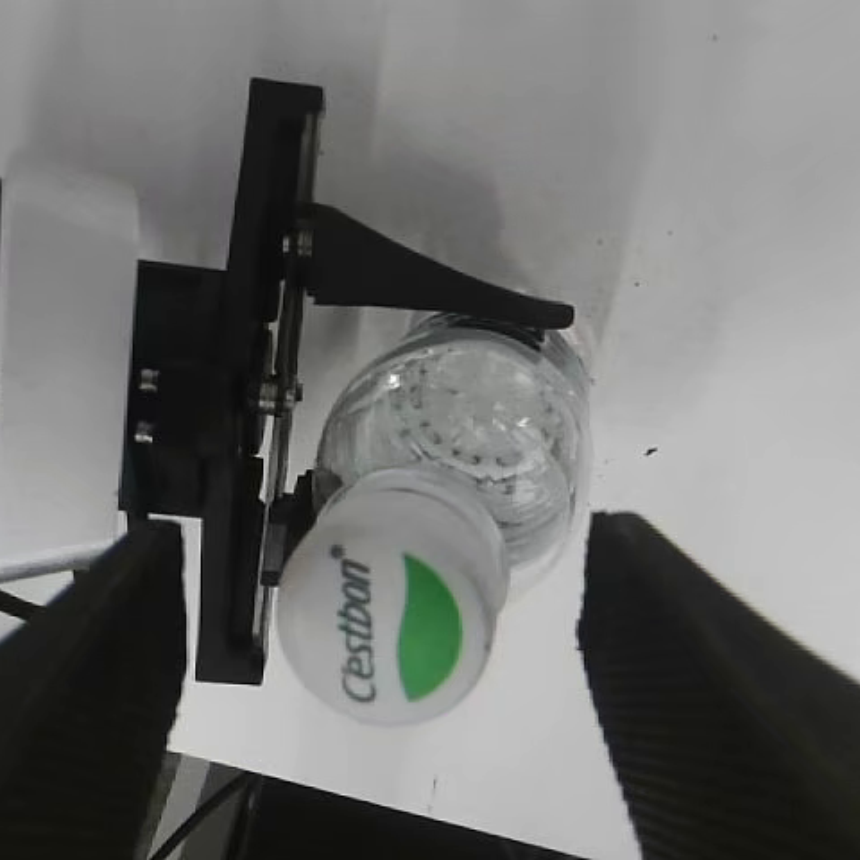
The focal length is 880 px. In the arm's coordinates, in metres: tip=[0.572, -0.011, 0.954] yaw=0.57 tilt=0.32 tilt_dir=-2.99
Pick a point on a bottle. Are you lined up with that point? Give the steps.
Bottle: at (472, 439)
Spot straight below the gripper: (386, 581)
Gap right in the picture ≈ 0.002 m
Gap up in the picture ≈ 0.001 m
Picture right, in the arm's axes = (cos(yaw), sin(yaw)) = (cos(0.57), sin(0.57)) = (0.842, 0.540)
Picture up, in the arm's axes = (-sin(yaw), cos(yaw)) = (-0.540, 0.842)
Move = gap right × picture right + gap up × picture up = 0.002 × (0.842, 0.540) + 0.001 × (-0.540, 0.842) = (0.001, 0.002) m
New position = tip + move = (0.572, -0.011) + (0.001, 0.002) = (0.573, -0.009) m
Length of the move = √(0.001² + 0.002²) = 0.002 m
Lined up (within 0.02 m)? 0.002 < 0.02, so yes
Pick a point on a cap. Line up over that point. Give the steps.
Cap: at (393, 613)
Spot straight below the gripper: (386, 581)
Gap right in the picture ≈ 0.003 m
Gap up in the picture ≈ -0.002 m
Picture right, in the arm's axes = (cos(yaw), sin(yaw)) = (cos(0.57), sin(0.57)) = (0.842, 0.540)
Picture up, in the arm's axes = (-sin(yaw), cos(yaw)) = (-0.540, 0.842)
Move = gap right × picture right + gap up × picture up = 0.003 × (0.842, 0.540) + (-0.002) × (-0.540, 0.842) = (0.004, 0.000) m
New position = tip + move = (0.572, -0.011) + (0.004, 0.000) = (0.576, -0.011) m
Length of the move = √(0.004² + 0.000²) = 0.004 m
Lined up before the move (within 0.02 m)? 0.004 < 0.02, so yes
